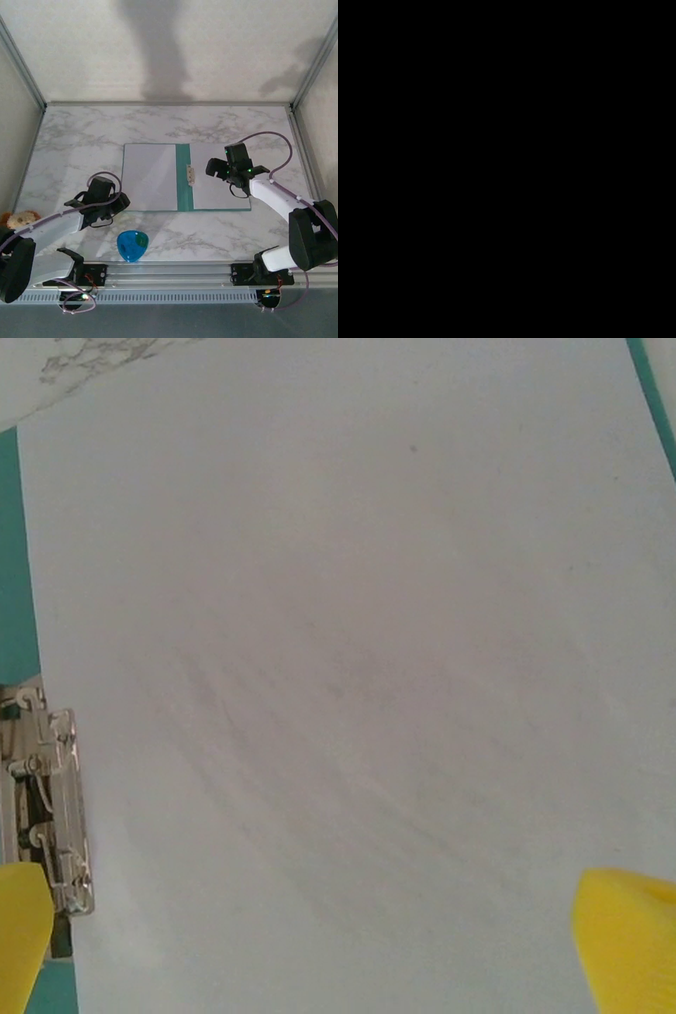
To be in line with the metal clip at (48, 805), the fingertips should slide 9.4 cm left.
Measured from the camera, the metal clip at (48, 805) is 19.6 cm away.
